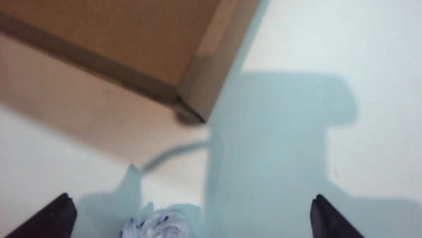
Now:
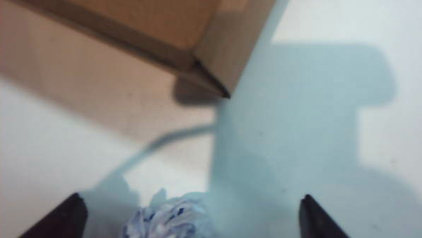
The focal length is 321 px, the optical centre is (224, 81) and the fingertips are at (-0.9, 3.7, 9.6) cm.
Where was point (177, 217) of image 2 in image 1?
[163, 222]
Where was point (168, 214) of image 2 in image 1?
[156, 221]
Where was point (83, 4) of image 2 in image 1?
[82, 45]
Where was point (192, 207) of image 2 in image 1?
[176, 215]
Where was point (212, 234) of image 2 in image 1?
[191, 236]
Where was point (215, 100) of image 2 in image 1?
[196, 124]
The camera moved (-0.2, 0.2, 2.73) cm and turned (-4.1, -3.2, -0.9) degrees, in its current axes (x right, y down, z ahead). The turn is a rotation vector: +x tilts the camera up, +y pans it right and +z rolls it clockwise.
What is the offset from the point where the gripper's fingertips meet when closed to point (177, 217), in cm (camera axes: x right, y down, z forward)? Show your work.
Match in image 1: (163, 222)
Lens distortion: small
Without the rotation = (163, 222) rotated by (4.1, 3.2, 0.9) degrees = (181, 193)
Shift in y = 193 − 217 = -24 px
Pixels from centre = 193 − 81 = 112 px
Depth = (focal length × move down − pixels from centre × move ahead) ÷ shift = (321 × 0.2 − 112 × 2.73) ÷ (-24) = (64.2 − 305.76) ÷ (-24) = -241.56 ÷ (-24) = 10.1 cm
Right of the camera = (x − centre x) × depth ÷ focal length = (177 − 224) × 10.1 ÷ 321 = -1.5 cm
Down from the camera = (y − centre y) × depth ÷ focal length = (217 − 81) × 10.1 ÷ 321 = 4.3 cm
From the fingertips = (right, down, depth) − fingertips = (-1.5, 4.3, 10.1) − (-0.9, 3.7, 9.6) = (-0.6, 0.6, 0.5) cm
If I closed now, would that point be between the fingertips? yes
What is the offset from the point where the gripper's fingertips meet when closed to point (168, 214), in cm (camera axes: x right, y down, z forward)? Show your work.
Match in image 1: (156, 221)
Lens distortion: small
Without the rotation = (156, 221) rotated by (4.1, 3.2, 0.9) degrees = (174, 192)
Shift in y = 192 − 214 = -22 px
Pixels from centre = 192 − 81 = 111 px
Depth = (focal length × move down − pixels from centre × move ahead) ÷ shift = (321 × 0.2 − 111 × 2.73) ÷ (-22) = (64.2 − 303.03) ÷ (-22) = -238.83 ÷ (-22) = 10.9 cm
Right of the camera = (x − centre x) × depth ÷ focal length = (168 − 224) × 10.9 ÷ 321 = -1.9 cm
Down from the camera = (y − centre y) × depth ÷ focal length = (214 − 81) × 10.9 ÷ 321 = 4.5 cm
From the fingertips = (right, down, depth) − fingertips = (-1.9, 4.5, 10.9) − (-0.9, 3.7, 9.6) = (-1.0, 0.8, 1.3) cm
If I closed now, would that point be between the fingertips? maybe
